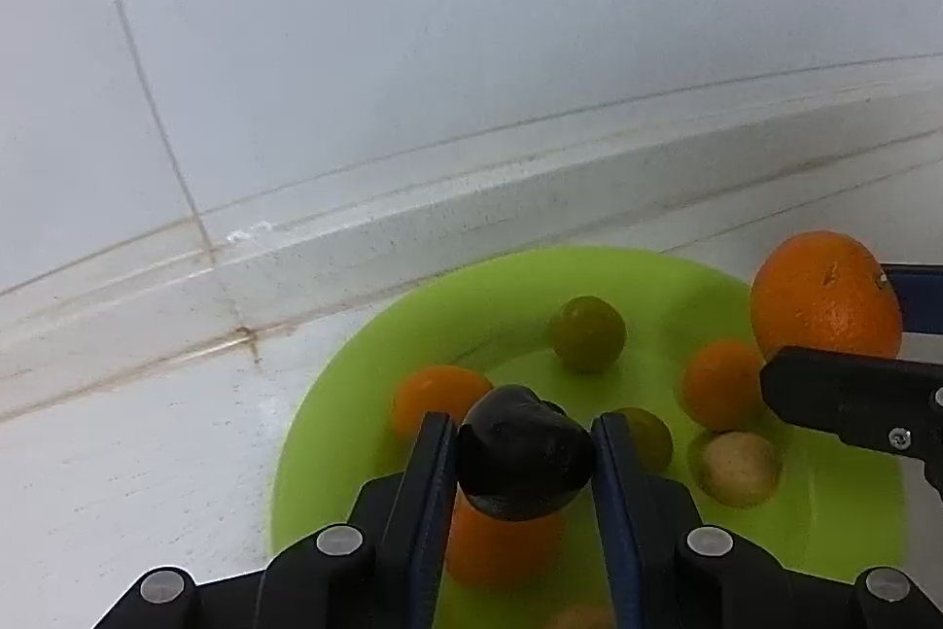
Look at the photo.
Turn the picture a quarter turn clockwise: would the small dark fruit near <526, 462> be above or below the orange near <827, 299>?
above
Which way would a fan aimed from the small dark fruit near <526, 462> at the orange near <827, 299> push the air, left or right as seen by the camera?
right
